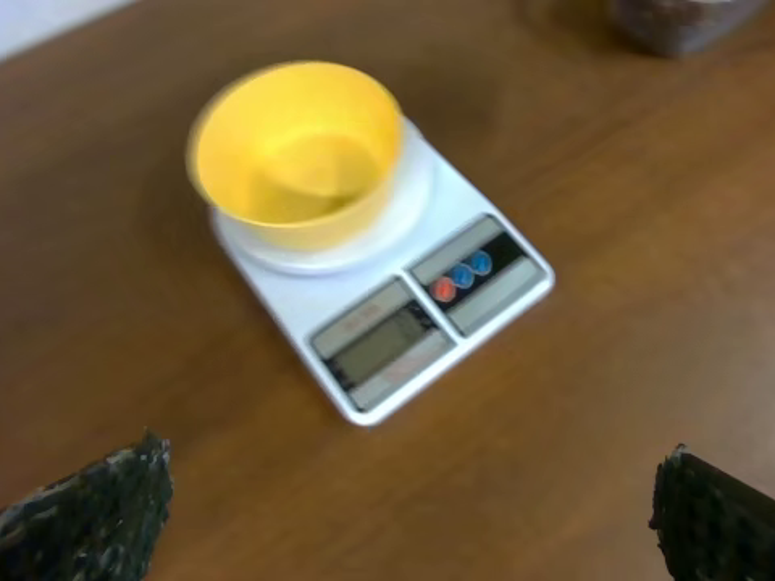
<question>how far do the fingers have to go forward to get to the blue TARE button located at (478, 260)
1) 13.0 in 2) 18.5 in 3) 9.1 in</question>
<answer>3</answer>
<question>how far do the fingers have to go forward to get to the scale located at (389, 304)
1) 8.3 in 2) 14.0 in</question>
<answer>1</answer>
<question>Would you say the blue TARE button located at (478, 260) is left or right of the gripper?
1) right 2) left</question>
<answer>1</answer>
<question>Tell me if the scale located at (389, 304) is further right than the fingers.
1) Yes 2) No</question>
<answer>2</answer>
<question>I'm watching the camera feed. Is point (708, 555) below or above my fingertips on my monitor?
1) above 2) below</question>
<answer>2</answer>
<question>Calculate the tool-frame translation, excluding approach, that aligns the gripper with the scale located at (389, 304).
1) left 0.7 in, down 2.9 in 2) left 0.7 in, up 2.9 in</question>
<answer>1</answer>
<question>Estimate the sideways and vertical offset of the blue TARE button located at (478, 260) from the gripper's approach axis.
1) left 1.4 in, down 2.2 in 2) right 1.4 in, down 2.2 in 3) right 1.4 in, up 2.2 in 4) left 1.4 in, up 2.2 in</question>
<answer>2</answer>
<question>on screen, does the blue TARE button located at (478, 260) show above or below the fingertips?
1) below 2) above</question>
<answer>2</answer>
